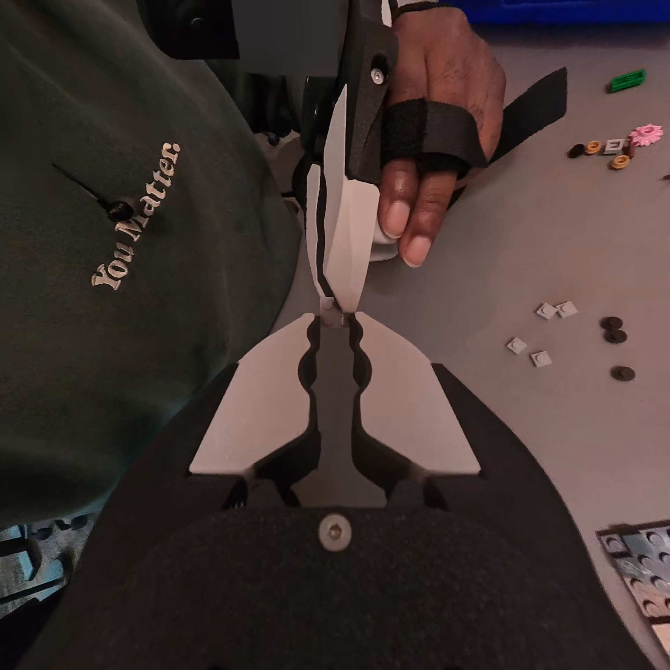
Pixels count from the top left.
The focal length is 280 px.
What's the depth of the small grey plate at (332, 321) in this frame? Around 0.143m
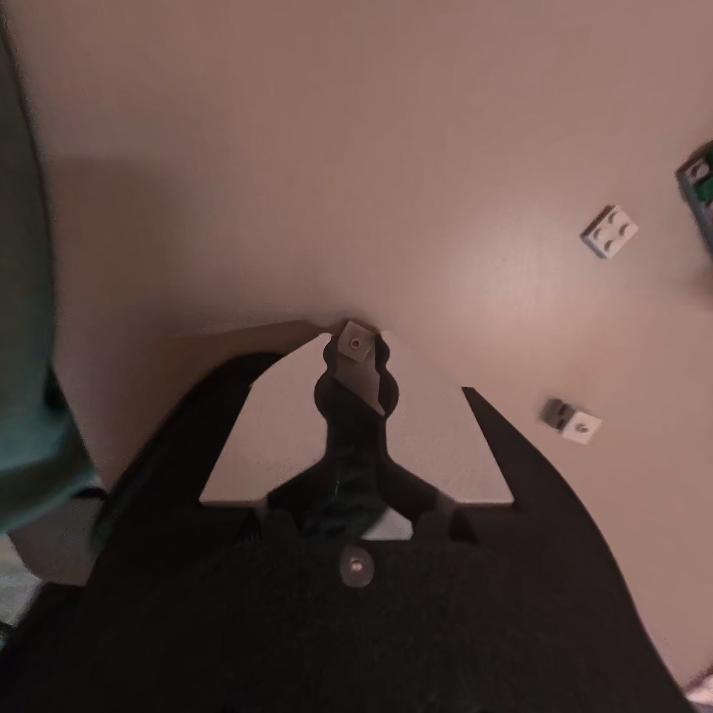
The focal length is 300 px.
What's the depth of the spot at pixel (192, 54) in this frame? Around 0.111m
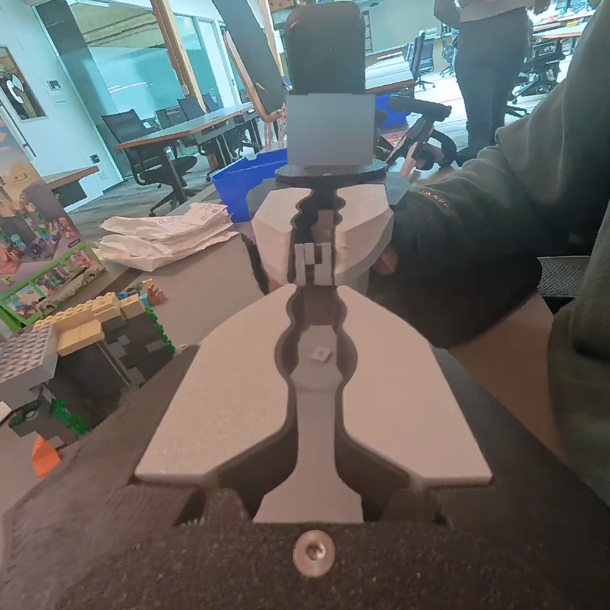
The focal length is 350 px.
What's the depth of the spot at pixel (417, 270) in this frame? Around 0.333m
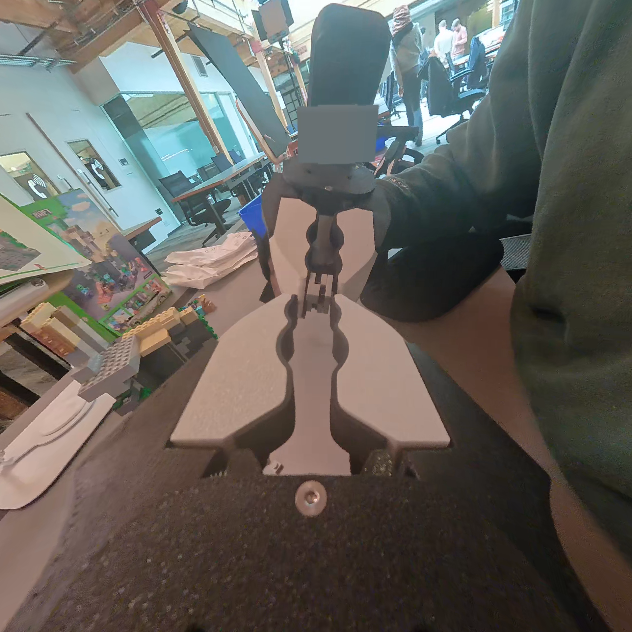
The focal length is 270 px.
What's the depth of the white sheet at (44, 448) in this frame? Around 0.350m
